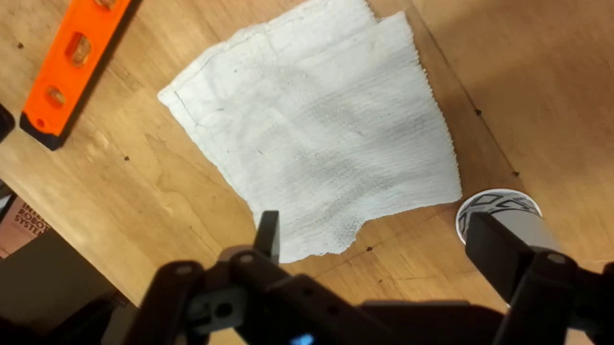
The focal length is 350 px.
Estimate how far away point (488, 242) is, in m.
0.142
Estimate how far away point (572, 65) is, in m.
0.275
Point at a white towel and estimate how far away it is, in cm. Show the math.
Position in the image: (301, 104)
Edge pixels: (266, 23), (359, 228)
Apparent size = sqrt((359 - 266)**2 + (228 - 23)**2) = 225 px
Physical size ~ 20.9 cm
Depth = focal length * physical size / apparent size = 350 * 20.9 / 225 = 32.5 cm
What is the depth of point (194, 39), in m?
0.310
